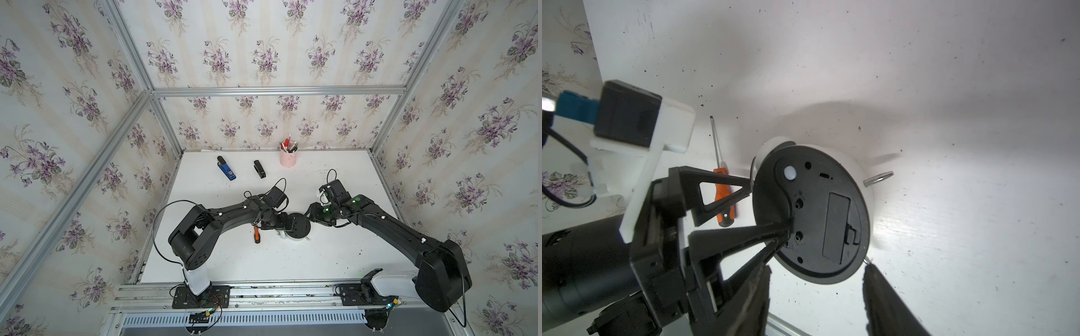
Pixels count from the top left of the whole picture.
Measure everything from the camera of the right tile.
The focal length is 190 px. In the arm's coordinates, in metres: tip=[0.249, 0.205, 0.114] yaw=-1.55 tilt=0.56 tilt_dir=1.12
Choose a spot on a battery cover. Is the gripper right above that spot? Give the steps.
Battery cover: at (835, 228)
Where the gripper would land: (850, 223)
Gap right in the image ≈ -0.012 m
Gap up in the image ≈ -0.007 m
Image right, in the arm's axes = (cos(yaw), sin(yaw)) = (cos(-1.55), sin(-1.55)) = (0.021, -1.000)
Image up, in the arm's axes = (-sin(yaw), cos(yaw)) = (1.000, 0.021)
Move = gap right × image right + gap up × image up = -0.012 × (0.021, -1.000) + (-0.007) × (1.000, 0.021) = (-0.007, 0.012) m
Target = tip + move = (0.249, 0.205) + (-0.007, 0.012) = (0.242, 0.217) m
Length of the move = √((-0.007)² + 0.012²) = 0.014 m
Lined up (within 0.02 m)? 0.014 < 0.02, so yes
